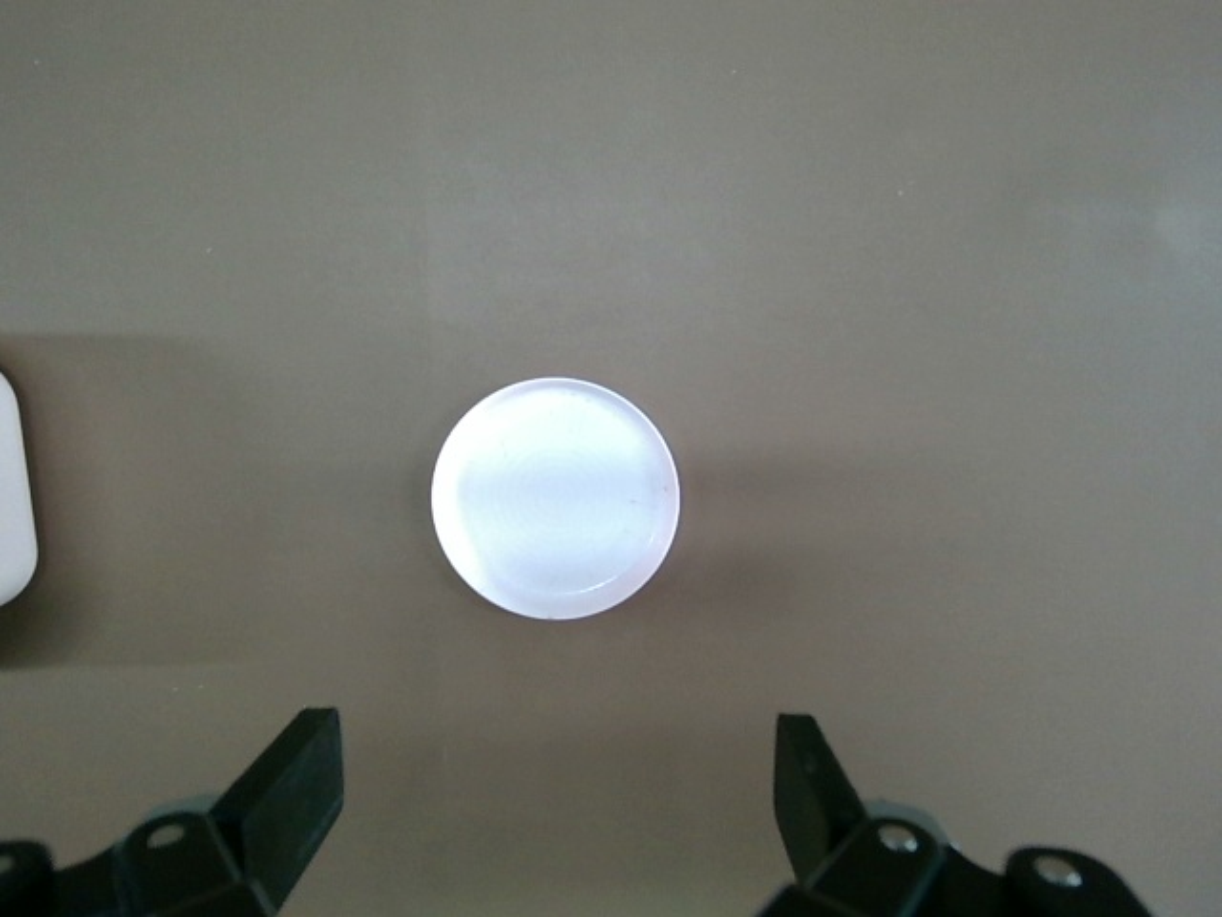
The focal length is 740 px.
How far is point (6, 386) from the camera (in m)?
0.53
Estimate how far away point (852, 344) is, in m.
0.56
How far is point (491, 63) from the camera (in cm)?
52.0
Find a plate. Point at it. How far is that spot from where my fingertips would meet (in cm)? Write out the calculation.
Where the fingertips would meet: pixel (566, 730), depth ≈ 16.4 cm
Plate: pixel (554, 476), depth ≈ 56.6 cm
Forward = object depth − fingertip depth = 56.6 − 16.4 = 40.2 cm
Right of the fingertips ≈ -3.6 cm
Down from the fingertips ≈ -4.8 cm
Total distance = √(forward² + right² + down²) = √(40.2² + (-3.6)² + (-4.8)²) = 40.6 cm
